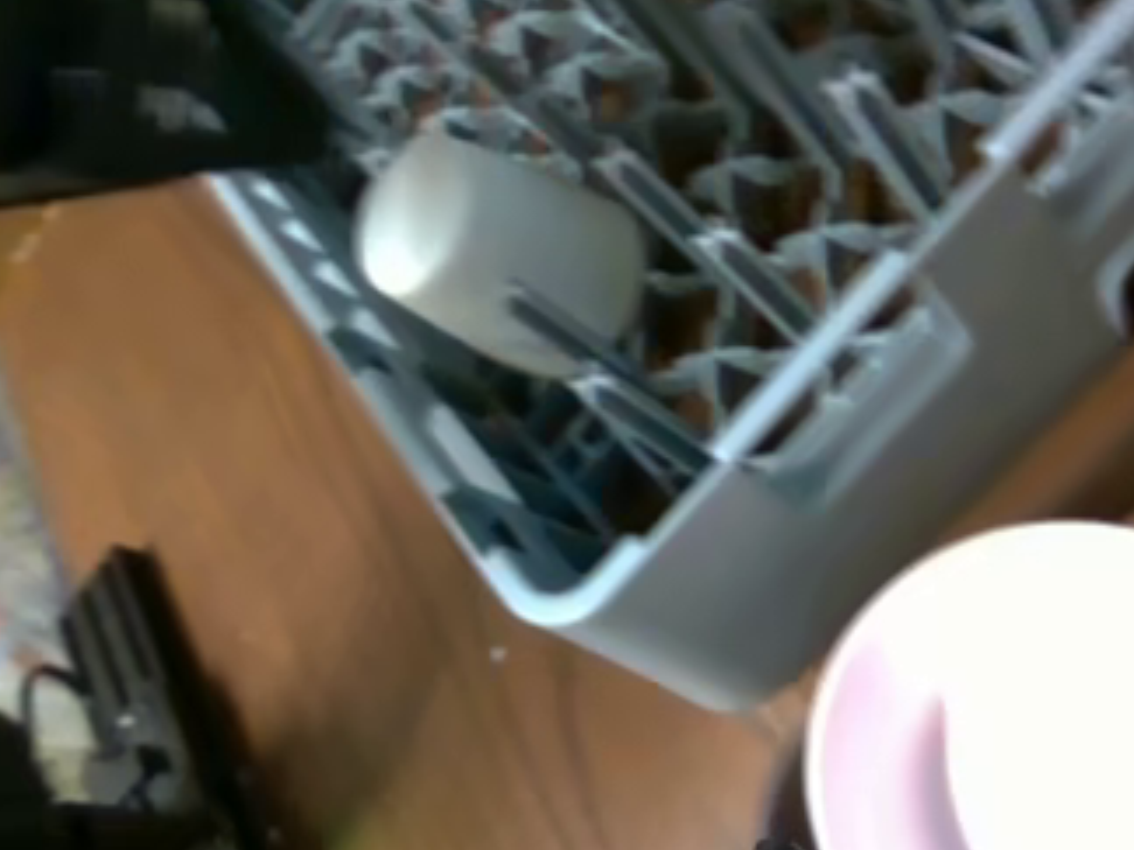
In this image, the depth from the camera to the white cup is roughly thirty-seven centimetres.
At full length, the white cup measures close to eleven centimetres.
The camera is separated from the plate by twenty-nine centimetres.
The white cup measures six centimetres across.
